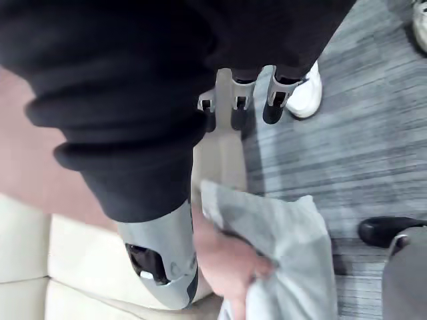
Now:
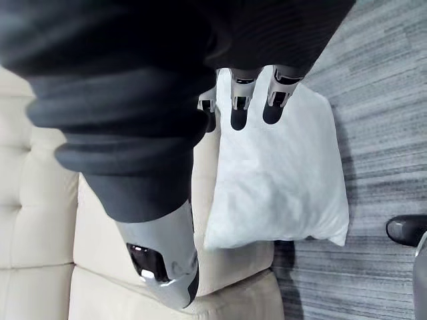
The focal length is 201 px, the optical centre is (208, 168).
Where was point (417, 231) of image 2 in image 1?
[388, 233]
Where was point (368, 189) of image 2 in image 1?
[341, 193]
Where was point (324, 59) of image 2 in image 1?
hidden
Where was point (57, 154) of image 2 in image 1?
on the gripper
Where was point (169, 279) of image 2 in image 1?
on the gripper
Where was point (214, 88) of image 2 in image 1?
on the gripper
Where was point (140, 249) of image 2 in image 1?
on the gripper
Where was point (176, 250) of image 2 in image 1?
on the gripper
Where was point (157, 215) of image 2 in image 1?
on the gripper
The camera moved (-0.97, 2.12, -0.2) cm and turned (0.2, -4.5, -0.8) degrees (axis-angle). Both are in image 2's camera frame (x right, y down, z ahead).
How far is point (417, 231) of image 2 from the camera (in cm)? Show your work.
Match in image 1: (388, 233)
Lens distortion: too large to triangulate
Depth ~ 44.7 cm
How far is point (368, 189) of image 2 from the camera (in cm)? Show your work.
Match in image 1: (341, 193)
Lens distortion: small
With the camera's turn undone = (341, 193) rotated by (-0.2, 4.5, 0.8) degrees = (365, 197)
Shift in y = 197 - 189 = 8 px, too small to triangulate
Depth ~ 51.5 cm
